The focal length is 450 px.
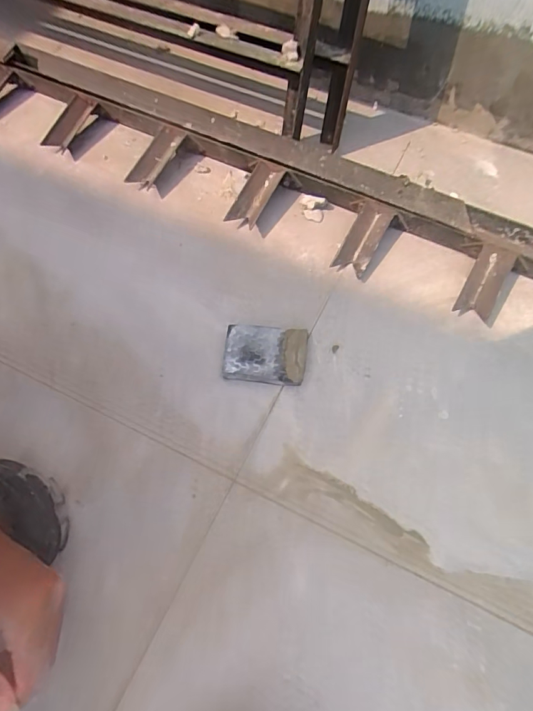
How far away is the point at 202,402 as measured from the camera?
0.465m

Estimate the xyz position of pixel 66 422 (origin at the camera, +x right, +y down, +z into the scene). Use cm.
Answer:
(-20.1, 6.8, 45.3)

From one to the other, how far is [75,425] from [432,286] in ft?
1.406

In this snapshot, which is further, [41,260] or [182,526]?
[41,260]

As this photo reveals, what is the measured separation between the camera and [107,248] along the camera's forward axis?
1.842 ft

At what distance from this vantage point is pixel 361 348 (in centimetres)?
49.1

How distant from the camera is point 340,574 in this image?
39.2 cm

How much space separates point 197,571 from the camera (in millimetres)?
395

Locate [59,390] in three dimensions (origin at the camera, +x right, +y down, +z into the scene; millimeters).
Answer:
(-216, 36, 470)

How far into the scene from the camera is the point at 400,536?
16.02 inches

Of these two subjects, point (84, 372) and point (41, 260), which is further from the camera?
point (41, 260)

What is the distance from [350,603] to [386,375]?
0.220m

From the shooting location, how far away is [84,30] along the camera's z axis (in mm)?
759

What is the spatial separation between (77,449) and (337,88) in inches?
20.96

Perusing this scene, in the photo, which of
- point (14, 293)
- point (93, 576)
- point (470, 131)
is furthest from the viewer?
point (470, 131)

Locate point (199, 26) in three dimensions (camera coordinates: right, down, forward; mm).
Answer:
(-82, -402, 550)

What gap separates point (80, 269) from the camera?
54.6 centimetres

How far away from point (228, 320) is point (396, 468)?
0.235m

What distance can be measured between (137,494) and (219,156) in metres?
0.446

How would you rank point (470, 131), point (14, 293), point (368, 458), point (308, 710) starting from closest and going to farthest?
point (308, 710) < point (368, 458) < point (14, 293) < point (470, 131)

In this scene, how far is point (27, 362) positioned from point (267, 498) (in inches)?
11.57

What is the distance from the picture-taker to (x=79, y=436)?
0.448m

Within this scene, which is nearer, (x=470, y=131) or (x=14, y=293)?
(x=14, y=293)
